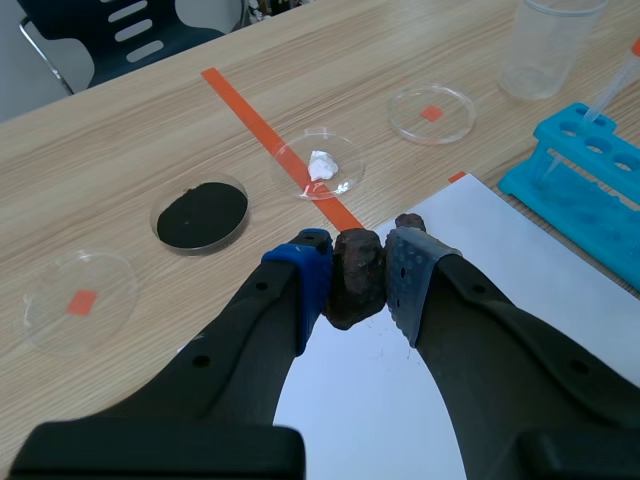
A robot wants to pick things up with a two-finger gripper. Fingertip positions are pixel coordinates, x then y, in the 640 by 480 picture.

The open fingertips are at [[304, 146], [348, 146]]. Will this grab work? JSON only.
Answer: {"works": false, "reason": "misses"}

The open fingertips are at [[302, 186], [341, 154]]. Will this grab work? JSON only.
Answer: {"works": true}

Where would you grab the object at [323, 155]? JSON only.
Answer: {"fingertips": [[297, 170], [347, 166]]}

